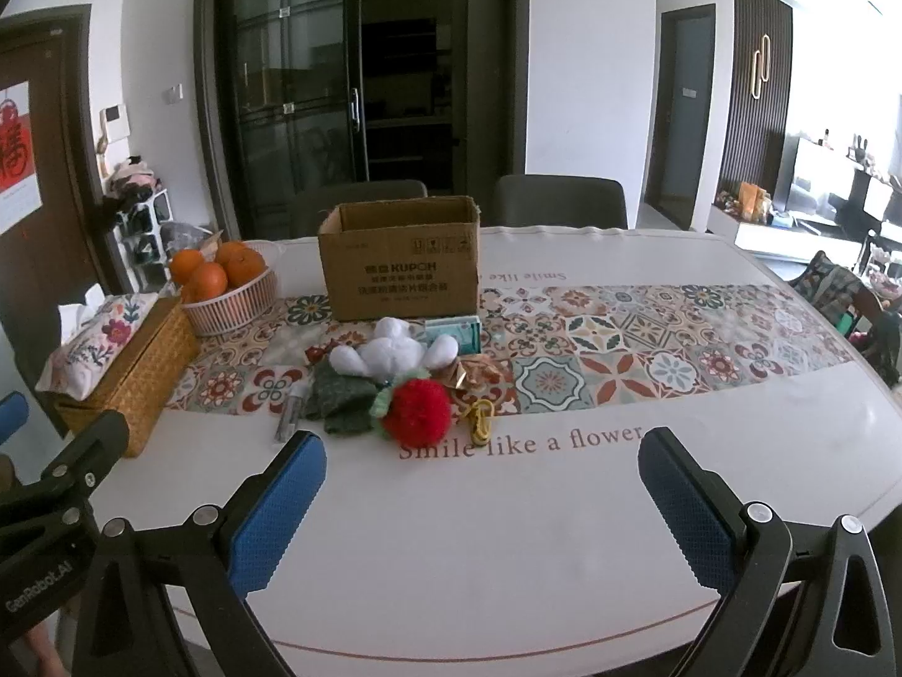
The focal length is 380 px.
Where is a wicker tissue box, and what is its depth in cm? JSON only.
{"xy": [171, 341], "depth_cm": 44.0}
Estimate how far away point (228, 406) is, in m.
0.425
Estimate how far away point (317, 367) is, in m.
0.475
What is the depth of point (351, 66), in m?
1.363
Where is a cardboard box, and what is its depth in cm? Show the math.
Pixel: (391, 257)
Edges: (321, 262), (477, 255)
Size in pixels = sqrt((477 - 321)^2 + (262 - 255)^2) = 156 px
Actual size: about 22.8 cm
Depth = focal length * actual size / size in pixels = 380 * 22.8 / 156 = 55.5 cm
